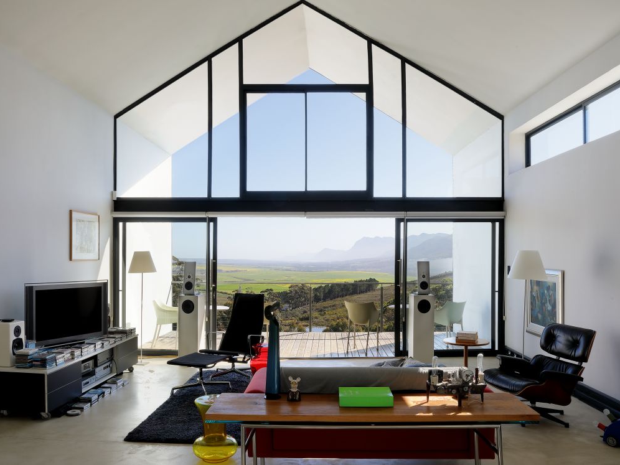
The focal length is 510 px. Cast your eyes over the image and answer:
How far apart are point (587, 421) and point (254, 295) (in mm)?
3733

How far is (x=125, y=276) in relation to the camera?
7211mm

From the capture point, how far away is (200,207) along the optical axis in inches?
281

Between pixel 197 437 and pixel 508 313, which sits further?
pixel 508 313

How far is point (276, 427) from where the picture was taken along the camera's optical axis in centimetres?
279

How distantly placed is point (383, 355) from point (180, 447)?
13.2 feet

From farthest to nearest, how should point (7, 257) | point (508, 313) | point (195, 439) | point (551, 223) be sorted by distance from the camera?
point (508, 313), point (551, 223), point (7, 257), point (195, 439)

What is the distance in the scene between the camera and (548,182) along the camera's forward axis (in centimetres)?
592

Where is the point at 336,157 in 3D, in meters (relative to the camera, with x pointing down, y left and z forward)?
(-1.07, -0.38, 7.22)

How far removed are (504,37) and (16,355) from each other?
5.74 m

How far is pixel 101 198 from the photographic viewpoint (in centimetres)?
686

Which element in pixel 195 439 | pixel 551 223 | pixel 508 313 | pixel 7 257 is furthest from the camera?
pixel 508 313

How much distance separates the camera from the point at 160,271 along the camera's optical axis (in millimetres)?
7160

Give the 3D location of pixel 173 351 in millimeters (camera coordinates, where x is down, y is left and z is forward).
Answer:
(1697, 1941, 7220)

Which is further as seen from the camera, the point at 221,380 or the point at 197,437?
the point at 221,380

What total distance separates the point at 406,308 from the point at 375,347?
80 cm

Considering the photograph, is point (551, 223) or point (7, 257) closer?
point (7, 257)

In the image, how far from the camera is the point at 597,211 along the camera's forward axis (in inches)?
192

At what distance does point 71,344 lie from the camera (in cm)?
532

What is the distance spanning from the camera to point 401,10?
6051mm

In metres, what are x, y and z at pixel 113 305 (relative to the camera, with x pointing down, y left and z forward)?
(1.04, 2.80, 7.19)

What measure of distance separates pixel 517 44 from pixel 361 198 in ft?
8.97

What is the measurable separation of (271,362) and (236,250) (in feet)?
15.6
